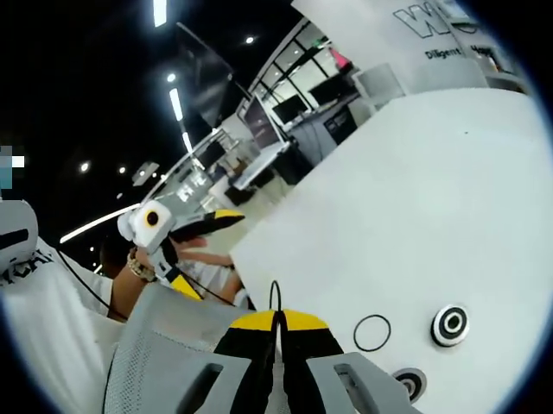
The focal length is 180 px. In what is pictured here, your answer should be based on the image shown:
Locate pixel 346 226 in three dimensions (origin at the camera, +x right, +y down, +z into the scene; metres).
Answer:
(0.120, 0.011, 0.309)

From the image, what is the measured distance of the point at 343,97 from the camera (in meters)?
1.924

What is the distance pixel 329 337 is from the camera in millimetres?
69

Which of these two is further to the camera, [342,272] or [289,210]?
[289,210]

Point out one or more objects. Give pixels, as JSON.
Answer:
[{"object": "white wall", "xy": [484, 31]}, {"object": "smaller word", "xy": [448, 52]}]

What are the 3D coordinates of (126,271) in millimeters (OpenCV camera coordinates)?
(-292, 98, 249)

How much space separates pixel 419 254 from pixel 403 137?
389 millimetres

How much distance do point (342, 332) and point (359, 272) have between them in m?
0.085

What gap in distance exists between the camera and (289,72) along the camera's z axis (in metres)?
2.953

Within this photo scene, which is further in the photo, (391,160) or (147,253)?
(391,160)

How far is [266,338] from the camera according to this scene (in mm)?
67

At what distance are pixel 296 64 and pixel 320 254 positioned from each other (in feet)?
13.068

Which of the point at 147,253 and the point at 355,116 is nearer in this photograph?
the point at 147,253

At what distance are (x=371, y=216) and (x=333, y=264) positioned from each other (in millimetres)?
106

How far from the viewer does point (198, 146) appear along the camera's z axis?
458.2cm

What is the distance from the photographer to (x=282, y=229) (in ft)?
1.462

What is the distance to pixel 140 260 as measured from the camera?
0.831ft

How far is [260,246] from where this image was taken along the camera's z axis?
1.483 feet
